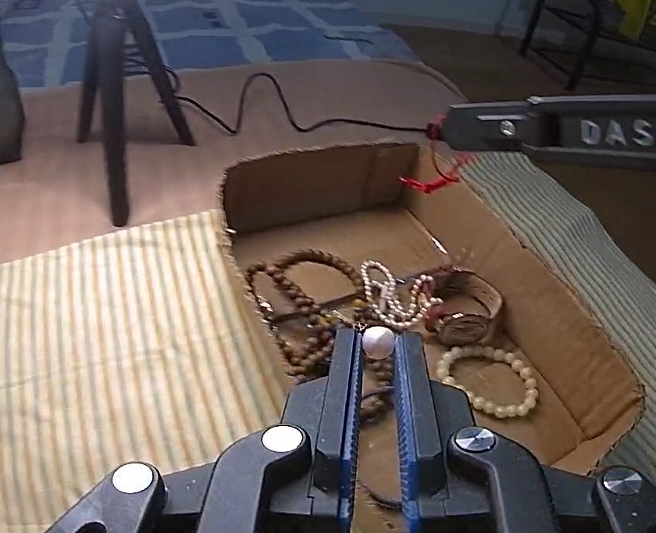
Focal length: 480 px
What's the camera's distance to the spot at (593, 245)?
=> 40.5 cm
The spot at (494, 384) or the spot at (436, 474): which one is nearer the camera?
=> the spot at (436, 474)
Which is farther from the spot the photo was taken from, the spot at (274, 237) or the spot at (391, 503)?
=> the spot at (274, 237)
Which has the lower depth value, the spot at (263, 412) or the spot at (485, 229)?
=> the spot at (263, 412)
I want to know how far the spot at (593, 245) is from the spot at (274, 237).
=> 29.5 cm
